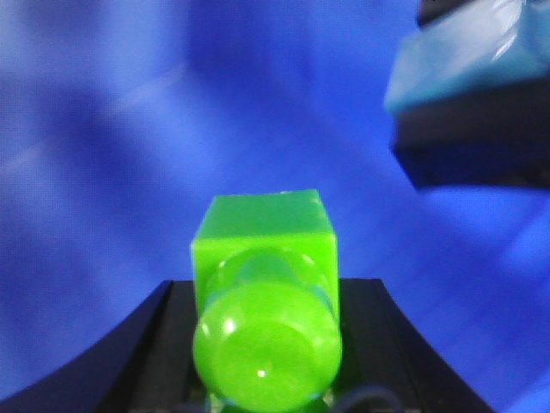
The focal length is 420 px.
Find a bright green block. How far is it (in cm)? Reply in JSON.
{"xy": [268, 346], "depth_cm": 7.6}
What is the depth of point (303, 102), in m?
0.37
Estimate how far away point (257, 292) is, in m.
0.08
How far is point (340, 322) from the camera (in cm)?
8.9
